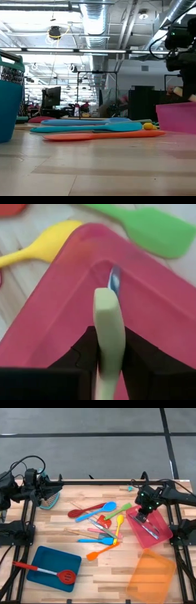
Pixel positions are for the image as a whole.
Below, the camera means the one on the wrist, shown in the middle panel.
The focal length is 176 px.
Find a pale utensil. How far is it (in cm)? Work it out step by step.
Location: (108, 321)
Edges: (96, 333), (125, 333)
Apparent size = 125 − 96 = 29 px
True size ≈ 1.3 cm
Distance = focal length × true size / apparent size = 176 × 1.3 / 29 = 7.9 cm
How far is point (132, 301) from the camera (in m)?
0.177
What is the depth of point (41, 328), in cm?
19.7
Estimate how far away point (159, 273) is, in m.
0.172
